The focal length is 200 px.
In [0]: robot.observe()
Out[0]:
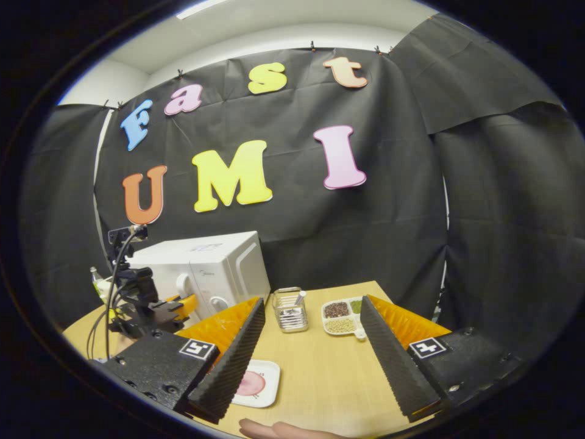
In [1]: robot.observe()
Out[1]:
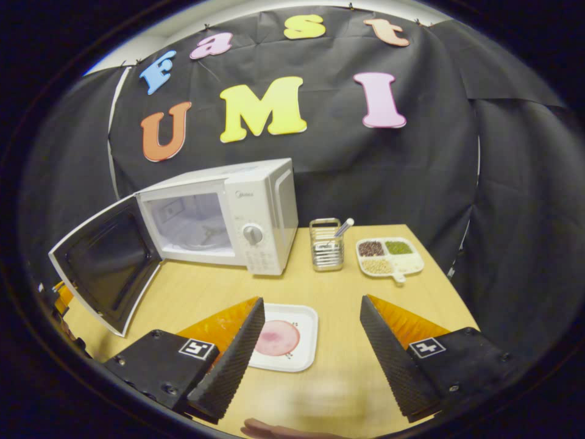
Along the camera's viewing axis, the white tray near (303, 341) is 25 cm out.
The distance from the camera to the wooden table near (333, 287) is 37 cm.
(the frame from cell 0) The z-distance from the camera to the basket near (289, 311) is 43 cm.
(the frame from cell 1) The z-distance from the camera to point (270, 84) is 59 cm.
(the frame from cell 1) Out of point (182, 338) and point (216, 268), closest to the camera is point (182, 338).
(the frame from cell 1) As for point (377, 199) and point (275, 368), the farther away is point (377, 199).
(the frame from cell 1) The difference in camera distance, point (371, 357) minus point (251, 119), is -46 cm.
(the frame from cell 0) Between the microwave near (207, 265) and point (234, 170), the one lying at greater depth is point (234, 170).
